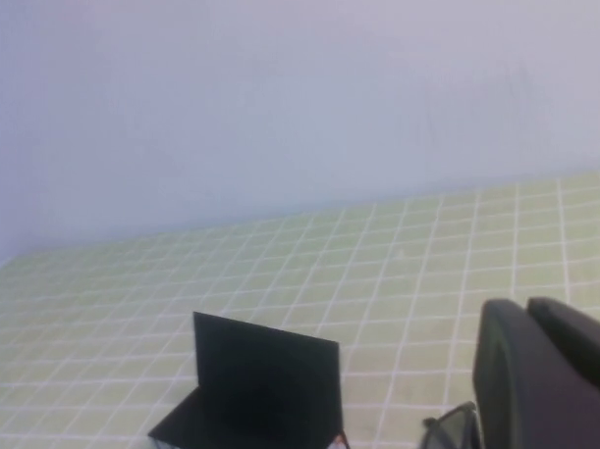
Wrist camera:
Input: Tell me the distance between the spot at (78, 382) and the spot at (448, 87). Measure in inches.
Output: 22
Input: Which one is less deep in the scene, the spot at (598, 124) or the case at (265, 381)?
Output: case at (265, 381)
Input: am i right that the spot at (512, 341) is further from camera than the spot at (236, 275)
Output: no
